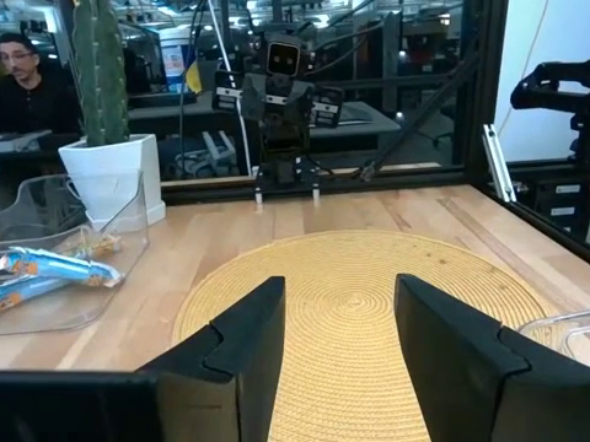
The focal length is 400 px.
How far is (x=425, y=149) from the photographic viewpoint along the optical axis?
792 millimetres

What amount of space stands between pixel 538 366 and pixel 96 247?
541mm

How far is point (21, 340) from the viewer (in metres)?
0.40

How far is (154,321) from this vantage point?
415 millimetres

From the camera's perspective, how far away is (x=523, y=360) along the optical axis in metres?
0.06

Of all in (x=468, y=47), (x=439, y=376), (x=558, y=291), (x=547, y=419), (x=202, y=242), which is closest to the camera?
(x=547, y=419)

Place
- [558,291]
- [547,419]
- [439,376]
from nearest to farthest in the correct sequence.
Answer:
1. [547,419]
2. [439,376]
3. [558,291]

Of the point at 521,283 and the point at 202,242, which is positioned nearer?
the point at 521,283

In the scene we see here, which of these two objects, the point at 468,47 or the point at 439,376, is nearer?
the point at 439,376

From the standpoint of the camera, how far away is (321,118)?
1.907ft

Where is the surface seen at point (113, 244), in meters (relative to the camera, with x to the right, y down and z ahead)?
(-0.243, 0.032, 0.534)

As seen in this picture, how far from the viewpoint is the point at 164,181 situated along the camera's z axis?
848mm

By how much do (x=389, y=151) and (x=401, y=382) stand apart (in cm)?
56.0

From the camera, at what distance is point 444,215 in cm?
63.7

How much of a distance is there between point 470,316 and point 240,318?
4.6cm

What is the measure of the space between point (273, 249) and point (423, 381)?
18.39 inches

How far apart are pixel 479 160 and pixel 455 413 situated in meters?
0.77

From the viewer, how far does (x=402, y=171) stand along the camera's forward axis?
806mm

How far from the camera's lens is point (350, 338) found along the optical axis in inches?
14.18

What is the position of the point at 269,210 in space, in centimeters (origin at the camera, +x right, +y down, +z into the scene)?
(-4.6, -1.9, 72.4)

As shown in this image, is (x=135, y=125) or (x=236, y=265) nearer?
(x=236, y=265)

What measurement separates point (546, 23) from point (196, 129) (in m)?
0.81

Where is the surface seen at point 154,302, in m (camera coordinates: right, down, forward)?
(-0.160, 0.093, 0.451)
